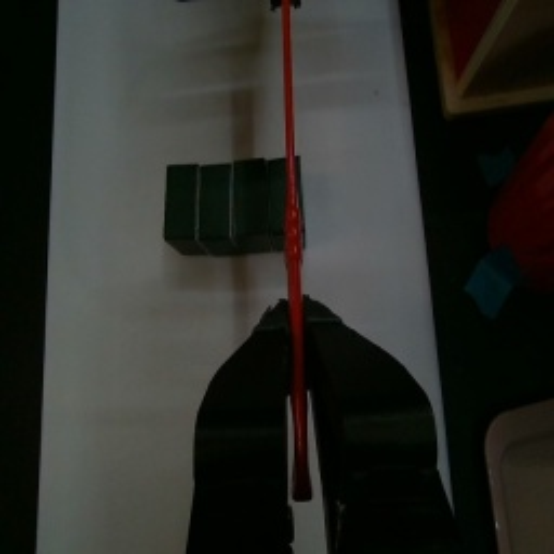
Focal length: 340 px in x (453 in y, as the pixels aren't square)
- Kindly provide the distance between point (204, 50) and the sushi @ (223, 206).
- 4.6 inches
- i need the depth for point (150, 254)
- 9.6 inches
- I need to know which is nearer the camera, the sushi @ (223, 206) or point (204, 50).
- the sushi @ (223, 206)
- For this image, determine the depth of point (487, 531).
- 8.0 inches
